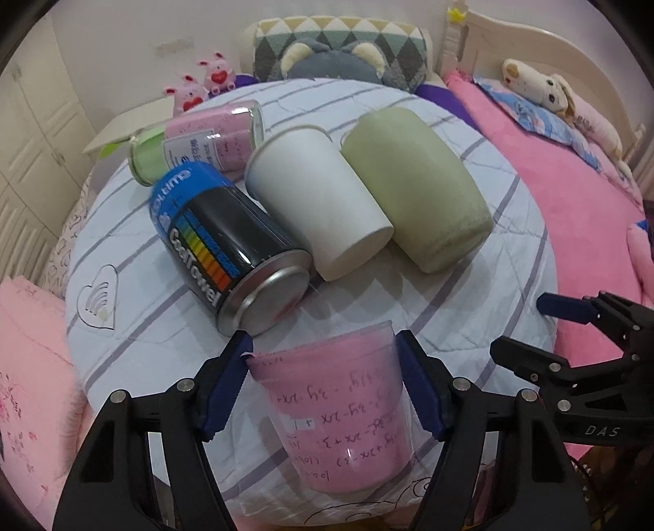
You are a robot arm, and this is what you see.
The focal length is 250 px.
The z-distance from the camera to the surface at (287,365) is 8.4 cm.
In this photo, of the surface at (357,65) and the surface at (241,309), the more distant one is the surface at (357,65).
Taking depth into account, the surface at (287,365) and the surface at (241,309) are 3.8 cm apart.
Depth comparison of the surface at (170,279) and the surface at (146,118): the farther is the surface at (146,118).
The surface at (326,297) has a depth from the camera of 16.1 cm.
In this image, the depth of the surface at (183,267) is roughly 12.1 cm.
